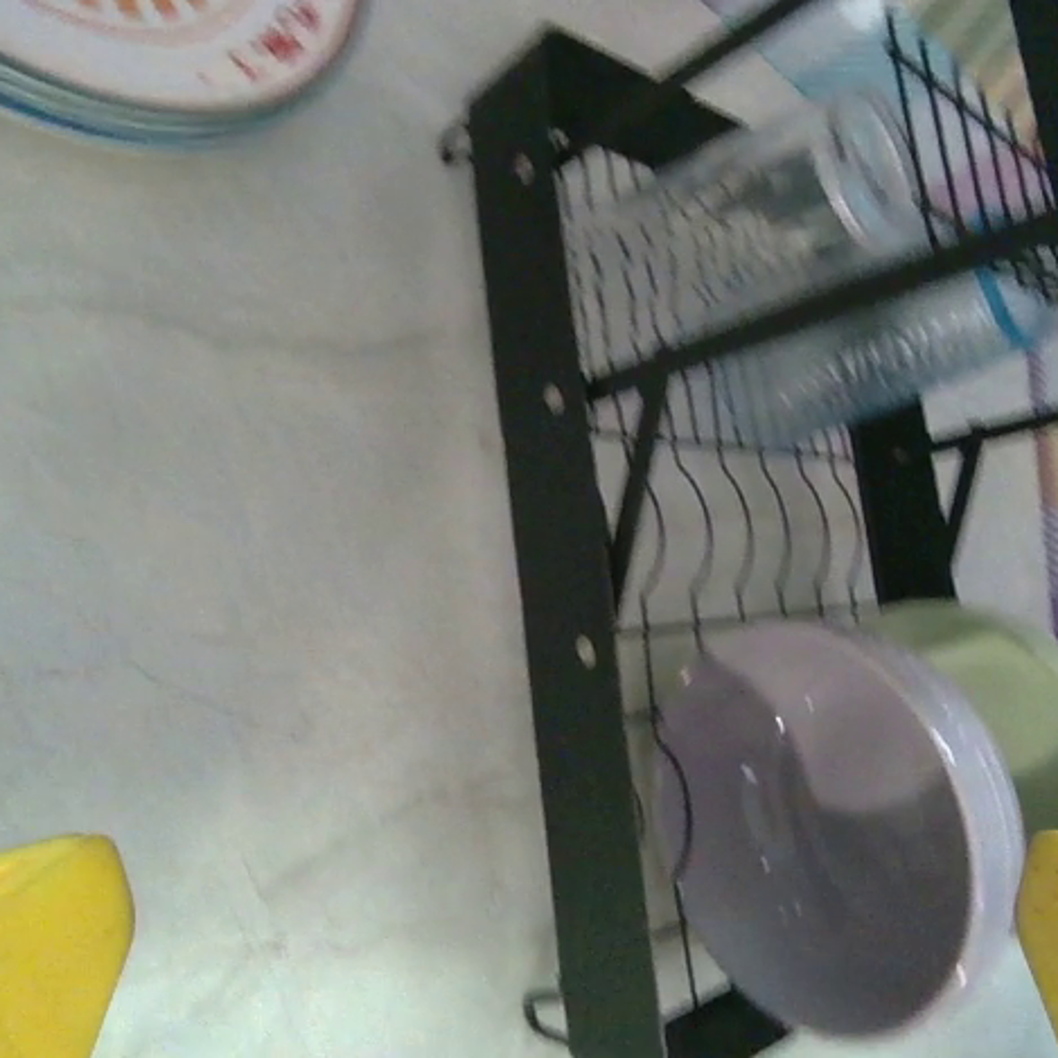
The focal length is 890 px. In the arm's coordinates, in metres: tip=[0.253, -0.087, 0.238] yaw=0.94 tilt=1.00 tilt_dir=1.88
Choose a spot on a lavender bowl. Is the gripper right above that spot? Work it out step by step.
Lavender bowl: at (826, 824)
Where the gripper would land: (41, 834)
Offset right in the picture ≈ 0.279 m
Offset up in the picture ≈ -0.001 m
Picture right, in the arm's axes = (cos(yaw), sin(yaw)) = (cos(0.94), sin(0.94)) = (0.590, 0.808)
Picture up, in the arm's axes = (-sin(yaw), cos(yaw)) = (-0.808, 0.590)
Move = offset right * picture right + offset up * picture up = 0.279 * (0.590, 0.808) + (-0.001) * (-0.808, 0.590) = (0.165, 0.225) m
New position = tip + move = (0.253, -0.087) + (0.165, 0.225) = (0.418, 0.138) m
Length of the move = sqrt(0.165^2 + 0.225^2) = 0.279 m
Lined up (within 0.02 m)? 0.279 >= 0.02, so no
